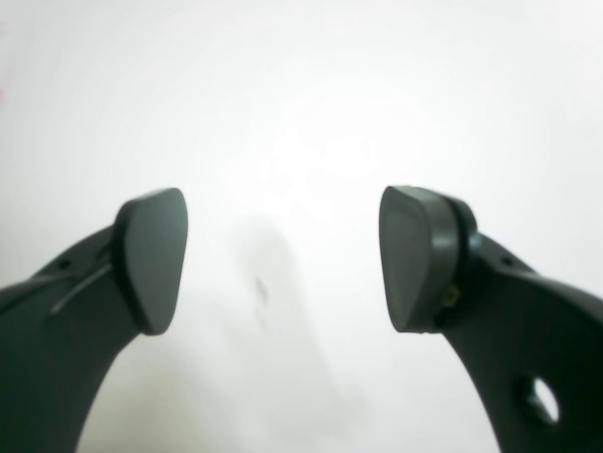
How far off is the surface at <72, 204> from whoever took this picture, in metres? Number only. 0.233
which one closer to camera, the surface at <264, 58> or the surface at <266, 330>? surface at <266, 330>
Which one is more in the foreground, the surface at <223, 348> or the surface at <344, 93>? surface at <223, 348>
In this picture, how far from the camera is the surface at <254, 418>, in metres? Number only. 0.173
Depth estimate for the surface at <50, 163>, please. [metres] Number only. 0.249
